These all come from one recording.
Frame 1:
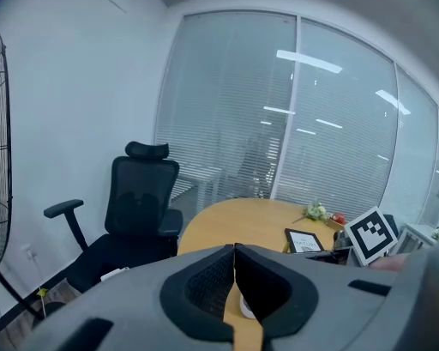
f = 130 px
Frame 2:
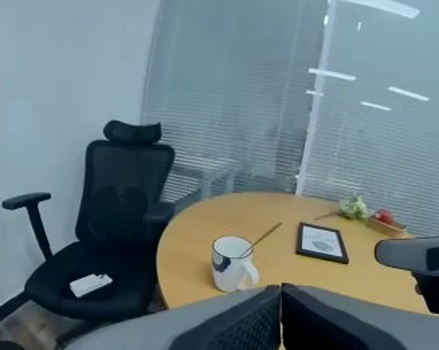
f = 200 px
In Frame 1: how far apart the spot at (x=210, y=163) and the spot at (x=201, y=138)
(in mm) ~202 mm
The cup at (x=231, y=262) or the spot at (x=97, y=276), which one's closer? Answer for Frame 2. That would be the cup at (x=231, y=262).
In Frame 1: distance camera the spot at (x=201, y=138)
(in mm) Looks like 964 mm.
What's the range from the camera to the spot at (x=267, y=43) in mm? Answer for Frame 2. Roughly 973 mm from the viewpoint.
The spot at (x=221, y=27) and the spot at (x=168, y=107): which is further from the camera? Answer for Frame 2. It would be the spot at (x=168, y=107).
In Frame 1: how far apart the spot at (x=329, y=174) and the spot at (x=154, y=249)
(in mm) Looks like 1266 mm.
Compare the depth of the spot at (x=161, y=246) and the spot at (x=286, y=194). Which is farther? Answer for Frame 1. The spot at (x=286, y=194) is the farther one.
